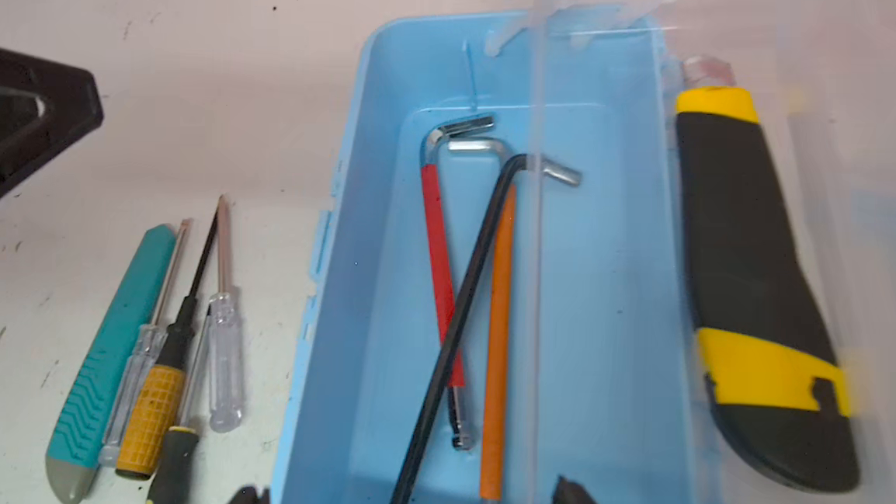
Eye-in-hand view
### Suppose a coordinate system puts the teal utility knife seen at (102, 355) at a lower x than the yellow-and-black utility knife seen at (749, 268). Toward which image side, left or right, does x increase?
right

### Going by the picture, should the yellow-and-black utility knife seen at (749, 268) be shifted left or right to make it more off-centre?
right

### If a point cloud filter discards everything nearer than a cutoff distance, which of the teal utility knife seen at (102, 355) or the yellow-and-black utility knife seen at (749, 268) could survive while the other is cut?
the teal utility knife

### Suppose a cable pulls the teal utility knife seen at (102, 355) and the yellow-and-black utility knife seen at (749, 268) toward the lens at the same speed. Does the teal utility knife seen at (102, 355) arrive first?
no

